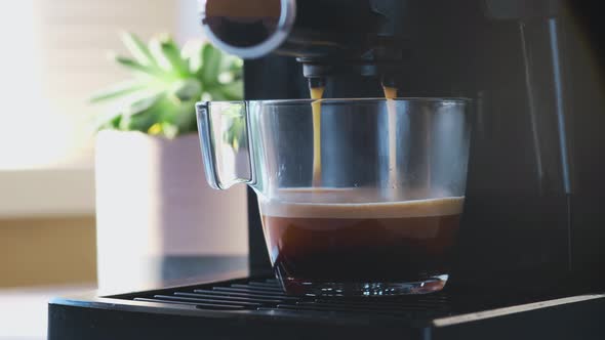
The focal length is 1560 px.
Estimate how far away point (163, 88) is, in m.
1.01
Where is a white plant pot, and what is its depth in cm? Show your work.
Position in the image: (159, 207)
Edges: (97, 180), (247, 246)
Size in pixels = √((247 − 97)² + (246 − 180)²) = 164 px
True size ≈ 9.7 cm
Depth = focal length × true size ÷ size in pixels = 1560 × 9.7 ÷ 164 = 92.3 cm
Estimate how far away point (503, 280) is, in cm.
67.1
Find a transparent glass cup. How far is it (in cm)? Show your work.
Position in the image: (347, 186)
Edges: (201, 141), (457, 221)
Size in pixels = √((457 − 201)² + (221 − 141)²) = 268 px
True size ≈ 10.9 cm
Depth = focal length × true size ÷ size in pixels = 1560 × 10.9 ÷ 268 = 63.4 cm
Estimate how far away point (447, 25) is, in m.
0.65
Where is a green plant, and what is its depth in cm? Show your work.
Position in the image: (167, 86)
Edges: (91, 101), (242, 62)
Size in pixels = √((242 − 91)² + (101 − 62)²) = 156 px
True size ≈ 10.1 cm
Depth = focal length × true size ÷ size in pixels = 1560 × 10.1 ÷ 156 = 101.0 cm
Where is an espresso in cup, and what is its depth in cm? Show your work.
Position in the image: (361, 243)
Edges: (269, 247), (453, 239)
Size in pixels = √((453 − 269)² + (247 − 239)²) = 184 px
True size ≈ 7.5 cm
Depth = focal length × true size ÷ size in pixels = 1560 × 7.5 ÷ 184 = 63.6 cm
